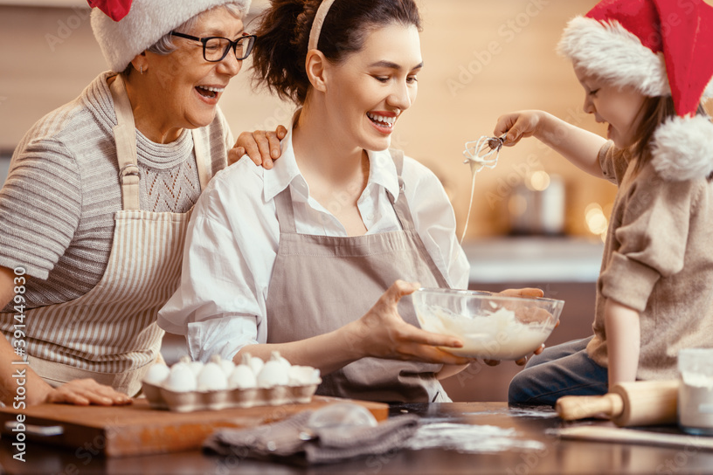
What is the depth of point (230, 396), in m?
2.76
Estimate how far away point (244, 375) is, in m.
2.76
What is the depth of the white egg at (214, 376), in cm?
274.0
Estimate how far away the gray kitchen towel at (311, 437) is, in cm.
263.6
